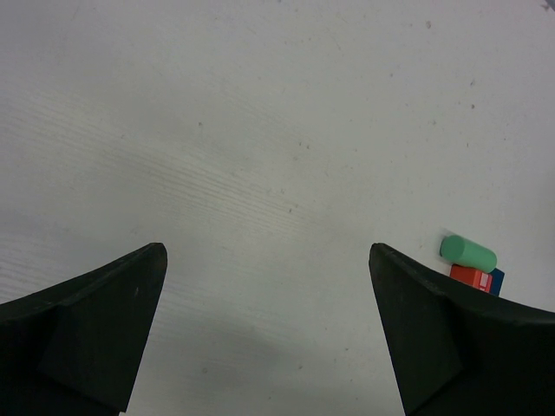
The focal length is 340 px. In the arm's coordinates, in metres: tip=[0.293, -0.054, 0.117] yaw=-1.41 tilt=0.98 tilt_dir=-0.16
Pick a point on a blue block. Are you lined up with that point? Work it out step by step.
Blue block: at (498, 275)
Where the gripper would land, going straight down: (202, 251)
Offset right in the image ≈ 0.354 m
Offset up in the image ≈ -0.037 m
Image right, in the arm's axes = (cos(yaw), sin(yaw)) = (cos(-1.41), sin(-1.41)) = (0.160, -0.987)
Image up, in the arm's axes = (-sin(yaw), cos(yaw)) = (0.987, 0.160)
Move = offset right × image right + offset up × image up = 0.354 × (0.160, -0.987) + (-0.037) × (0.987, 0.160) = (0.020, -0.355) m
Goal = tip + move = (0.293, -0.054) + (0.020, -0.355) = (0.313, -0.409) m
Length of the move = √(0.020² + (-0.355)²) = 0.356 m
Lined up (within 0.02 m)? 0.356 ≥ 0.02, so no
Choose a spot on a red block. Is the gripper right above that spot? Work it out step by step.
Red block: at (471, 276)
Where the gripper would land, going straight down: (202, 251)
Offset right in the image ≈ 0.288 m
Offset up in the image ≈ -0.035 m
Image right, in the arm's axes = (cos(yaw), sin(yaw)) = (cos(-1.41), sin(-1.41)) = (0.160, -0.987)
Image up, in the arm's axes = (-sin(yaw), cos(yaw)) = (0.987, 0.160)
Move = offset right × image right + offset up × image up = 0.288 × (0.160, -0.987) + (-0.035) × (0.987, 0.160) = (0.012, -0.290) m
Goal = tip + move = (0.293, -0.054) + (0.012, -0.290) = (0.305, -0.344) m
Length of the move = √(0.012² + (-0.290)²) = 0.290 m
Lined up (within 0.02 m)? 0.290 ≥ 0.02, so no
